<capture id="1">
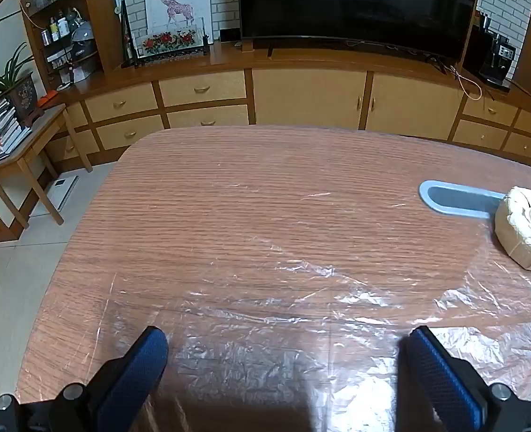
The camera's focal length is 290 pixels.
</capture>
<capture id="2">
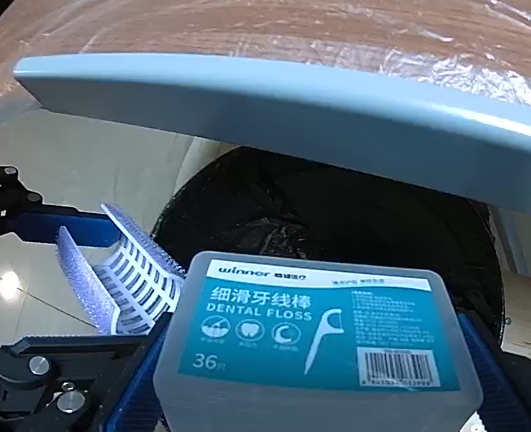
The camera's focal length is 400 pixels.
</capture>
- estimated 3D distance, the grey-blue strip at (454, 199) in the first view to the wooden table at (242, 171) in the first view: 0.13 m.
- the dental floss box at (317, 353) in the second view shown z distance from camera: 0.09 m.
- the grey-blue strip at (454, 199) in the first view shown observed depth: 0.15 m.
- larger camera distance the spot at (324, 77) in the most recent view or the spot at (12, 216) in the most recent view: The spot at (12, 216) in the most recent view.
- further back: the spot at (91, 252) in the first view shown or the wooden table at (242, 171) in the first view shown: The wooden table at (242, 171) in the first view shown.
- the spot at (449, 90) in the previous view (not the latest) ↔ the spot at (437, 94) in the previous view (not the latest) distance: 0.08 m.
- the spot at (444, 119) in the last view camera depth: 0.09 m.
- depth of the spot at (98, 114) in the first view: 1.34 m.
